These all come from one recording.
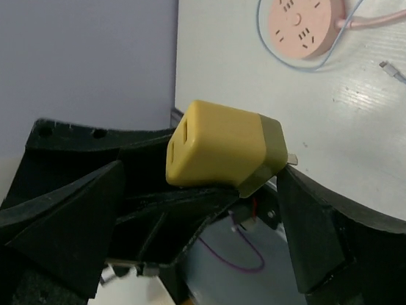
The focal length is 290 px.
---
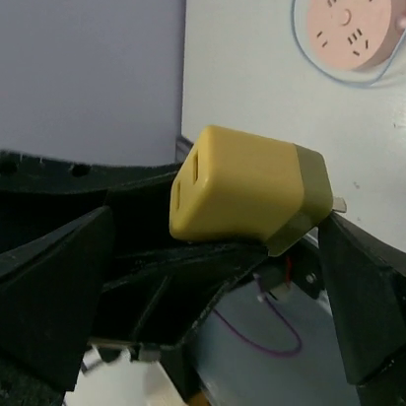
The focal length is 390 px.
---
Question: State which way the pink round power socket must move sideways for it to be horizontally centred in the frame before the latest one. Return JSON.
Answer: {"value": "left"}

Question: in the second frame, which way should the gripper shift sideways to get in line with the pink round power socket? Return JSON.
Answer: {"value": "right"}

